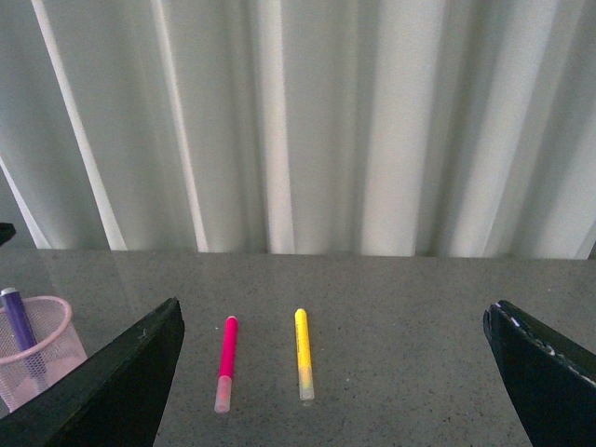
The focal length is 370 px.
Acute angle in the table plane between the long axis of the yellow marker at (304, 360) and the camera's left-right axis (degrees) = 87
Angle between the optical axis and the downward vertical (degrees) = 62
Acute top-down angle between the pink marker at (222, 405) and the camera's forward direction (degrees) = 3
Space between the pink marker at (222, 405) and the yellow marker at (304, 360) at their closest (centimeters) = 7.4
